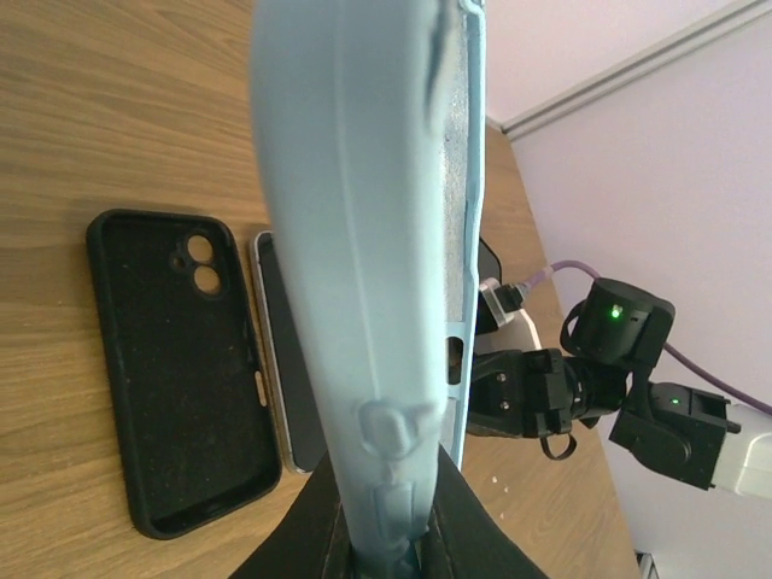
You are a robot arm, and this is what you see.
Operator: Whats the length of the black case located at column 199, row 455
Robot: About 151 mm
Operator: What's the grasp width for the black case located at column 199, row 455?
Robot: About 76 mm
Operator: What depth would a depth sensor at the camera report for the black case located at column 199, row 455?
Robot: About 225 mm
